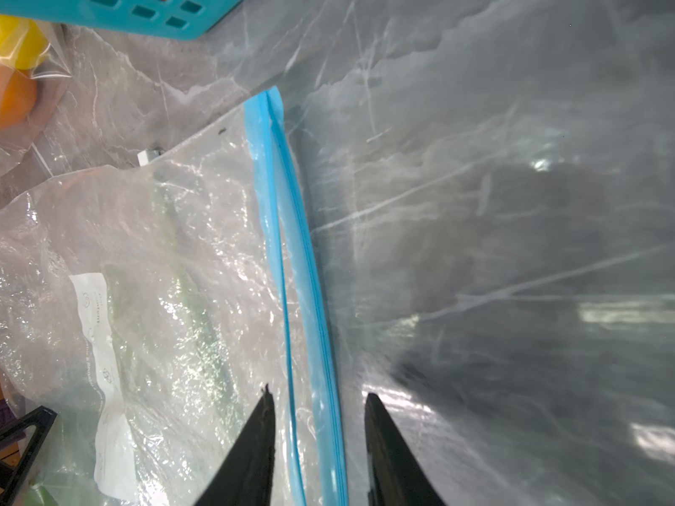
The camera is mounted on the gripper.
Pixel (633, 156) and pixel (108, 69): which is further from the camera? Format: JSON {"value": "pixel (108, 69)"}
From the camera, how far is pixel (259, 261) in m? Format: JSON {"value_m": 0.129}
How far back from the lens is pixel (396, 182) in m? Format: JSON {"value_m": 0.097}
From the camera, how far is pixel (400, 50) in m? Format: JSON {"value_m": 0.090}
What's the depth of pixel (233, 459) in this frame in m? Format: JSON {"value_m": 0.067}
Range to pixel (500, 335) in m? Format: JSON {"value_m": 0.088}
